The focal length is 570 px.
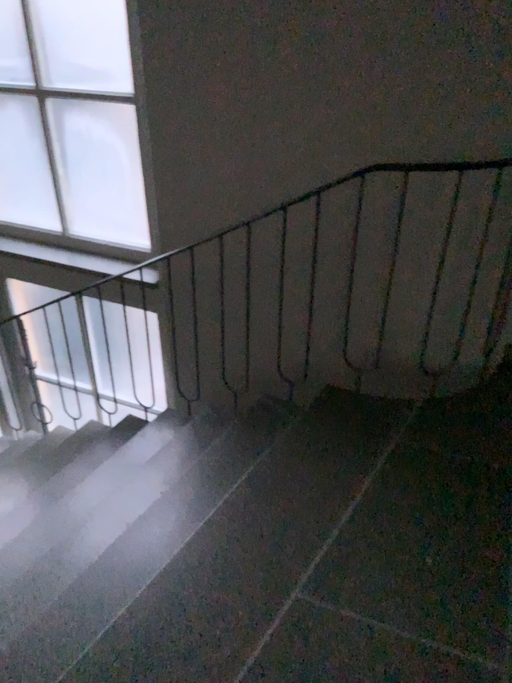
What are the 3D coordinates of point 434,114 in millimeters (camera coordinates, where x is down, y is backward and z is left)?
(-828, -2156, -679)

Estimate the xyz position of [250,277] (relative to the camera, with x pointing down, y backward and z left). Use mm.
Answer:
(-280, -2822, 21)

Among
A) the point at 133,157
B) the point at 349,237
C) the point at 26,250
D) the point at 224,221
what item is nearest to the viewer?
the point at 349,237

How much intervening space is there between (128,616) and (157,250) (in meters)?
2.04

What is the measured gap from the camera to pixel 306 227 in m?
2.60

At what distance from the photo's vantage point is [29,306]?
3826 millimetres

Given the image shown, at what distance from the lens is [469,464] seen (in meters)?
1.96

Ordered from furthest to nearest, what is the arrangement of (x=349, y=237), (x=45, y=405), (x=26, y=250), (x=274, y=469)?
(x=45, y=405)
(x=26, y=250)
(x=349, y=237)
(x=274, y=469)

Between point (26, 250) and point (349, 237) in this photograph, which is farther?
point (26, 250)

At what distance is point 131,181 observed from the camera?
315 cm

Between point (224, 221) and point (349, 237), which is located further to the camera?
point (224, 221)

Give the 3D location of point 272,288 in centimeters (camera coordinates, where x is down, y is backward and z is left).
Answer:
(-23, -282, -8)

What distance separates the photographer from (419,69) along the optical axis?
211 centimetres

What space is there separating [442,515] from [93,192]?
2557 millimetres

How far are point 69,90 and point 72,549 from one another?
7.58 ft

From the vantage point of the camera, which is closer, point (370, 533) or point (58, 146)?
point (370, 533)

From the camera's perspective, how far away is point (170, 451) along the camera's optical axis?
2.48 meters

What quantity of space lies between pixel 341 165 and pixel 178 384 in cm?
148

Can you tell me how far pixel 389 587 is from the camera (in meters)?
1.56

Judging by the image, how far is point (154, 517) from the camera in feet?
6.55

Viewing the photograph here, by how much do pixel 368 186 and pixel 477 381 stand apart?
0.93 metres

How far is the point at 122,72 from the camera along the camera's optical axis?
2838 millimetres

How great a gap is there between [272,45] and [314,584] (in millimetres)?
1971
